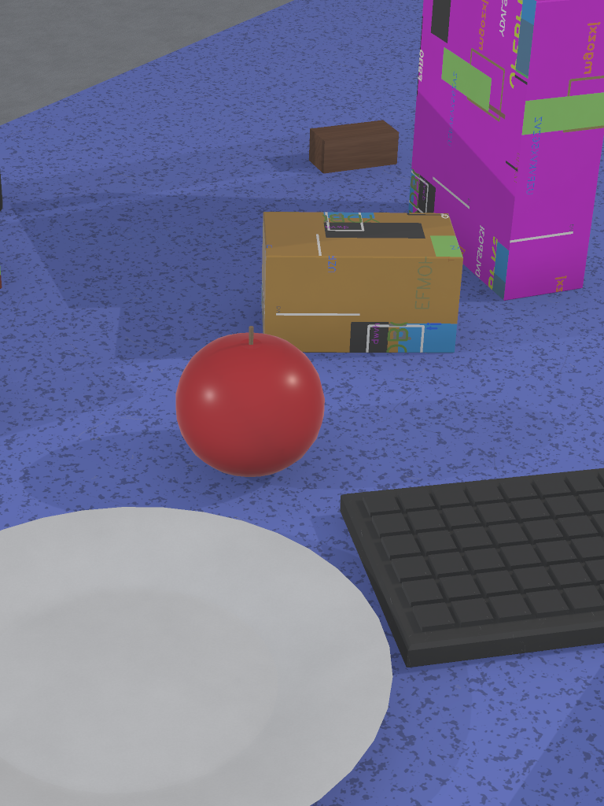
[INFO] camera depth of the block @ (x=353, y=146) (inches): 48.4
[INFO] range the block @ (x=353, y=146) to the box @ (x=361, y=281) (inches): 12.4
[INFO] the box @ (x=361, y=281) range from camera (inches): 37.1
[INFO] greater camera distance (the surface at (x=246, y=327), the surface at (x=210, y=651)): surface at (x=246, y=327)
